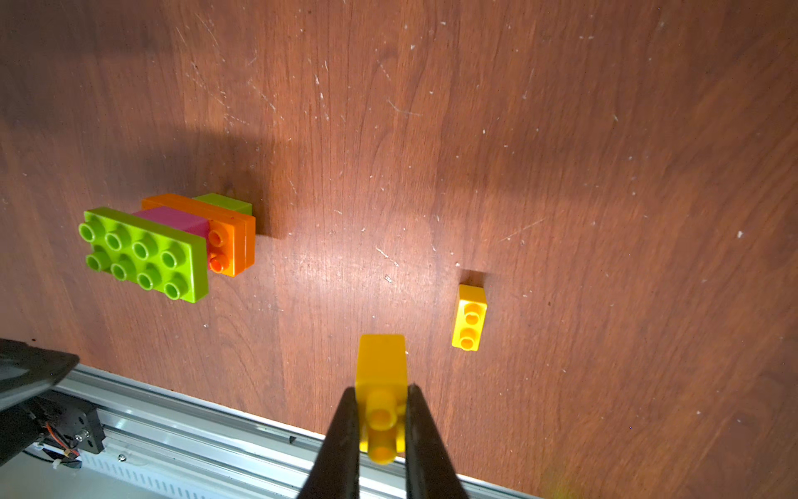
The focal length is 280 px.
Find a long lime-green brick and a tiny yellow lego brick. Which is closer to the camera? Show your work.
Long lime-green brick: pixel (139, 227), depth ≈ 13.7 cm
Tiny yellow lego brick: pixel (380, 380), depth ≈ 9.9 cm
Depths: 9.9 < 13.7
Answer: tiny yellow lego brick
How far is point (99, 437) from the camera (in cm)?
33.6
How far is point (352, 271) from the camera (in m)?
0.193
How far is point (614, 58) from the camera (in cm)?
12.6
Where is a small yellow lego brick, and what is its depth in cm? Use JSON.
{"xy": [472, 304], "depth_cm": 16.0}
